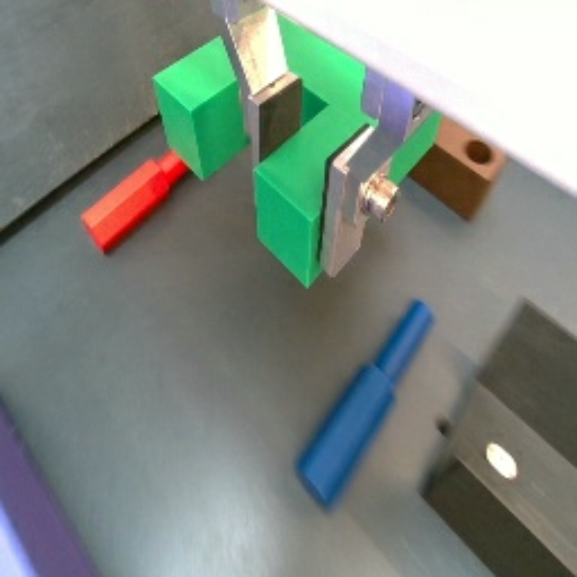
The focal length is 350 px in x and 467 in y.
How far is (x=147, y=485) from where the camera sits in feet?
0.57

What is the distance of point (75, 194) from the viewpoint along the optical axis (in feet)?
0.85

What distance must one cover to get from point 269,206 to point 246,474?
0.329 ft

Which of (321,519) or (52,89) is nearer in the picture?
(321,519)

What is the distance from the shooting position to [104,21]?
260mm

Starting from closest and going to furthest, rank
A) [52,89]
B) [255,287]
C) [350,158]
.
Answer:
[350,158] < [255,287] < [52,89]

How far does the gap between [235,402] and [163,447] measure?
0.04 m

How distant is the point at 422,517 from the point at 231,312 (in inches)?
5.17

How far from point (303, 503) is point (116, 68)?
264 mm

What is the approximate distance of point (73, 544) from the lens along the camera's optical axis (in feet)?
0.51

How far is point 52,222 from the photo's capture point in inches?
9.73

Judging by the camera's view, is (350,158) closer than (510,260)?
Yes

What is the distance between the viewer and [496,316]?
216mm

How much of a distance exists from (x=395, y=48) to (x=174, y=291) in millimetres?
182

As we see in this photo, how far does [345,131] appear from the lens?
0.16 meters

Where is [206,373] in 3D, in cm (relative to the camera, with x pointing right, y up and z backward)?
(-4.3, -3.5, -20.0)

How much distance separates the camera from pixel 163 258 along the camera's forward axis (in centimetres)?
23.4

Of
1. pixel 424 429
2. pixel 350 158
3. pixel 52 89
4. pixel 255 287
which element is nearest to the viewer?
pixel 350 158

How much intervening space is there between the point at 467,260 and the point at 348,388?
0.12 metres

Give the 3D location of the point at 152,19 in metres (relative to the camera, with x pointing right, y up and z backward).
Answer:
(-0.103, 0.163, -0.279)

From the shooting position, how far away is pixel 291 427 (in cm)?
18.7

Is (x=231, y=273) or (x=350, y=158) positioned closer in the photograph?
(x=350, y=158)

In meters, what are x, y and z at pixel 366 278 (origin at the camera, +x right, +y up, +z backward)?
(0.054, 0.006, -0.227)
